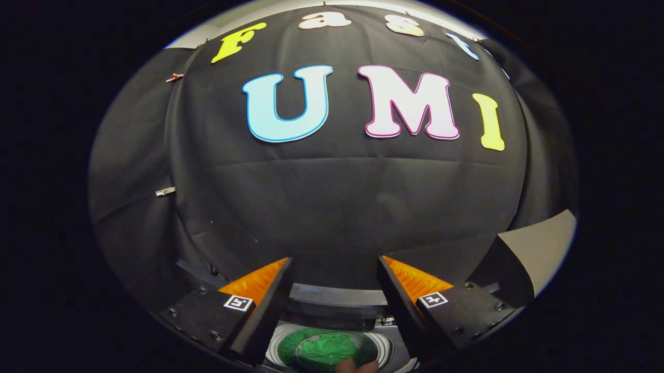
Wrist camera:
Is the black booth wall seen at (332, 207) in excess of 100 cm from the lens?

No

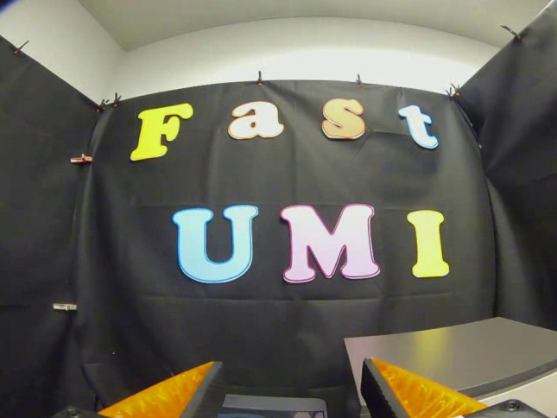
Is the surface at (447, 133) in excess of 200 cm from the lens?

No

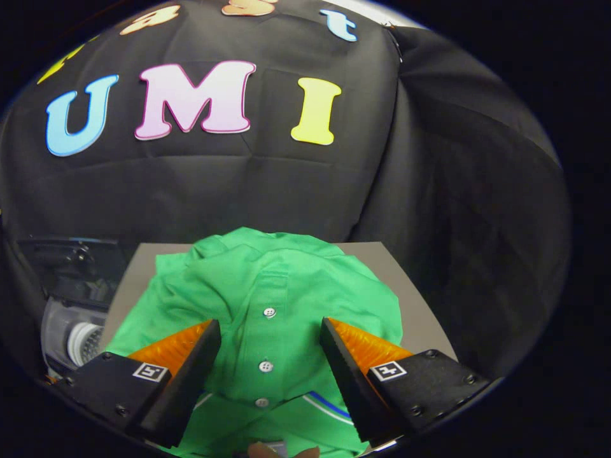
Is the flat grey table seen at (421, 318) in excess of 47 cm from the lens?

No

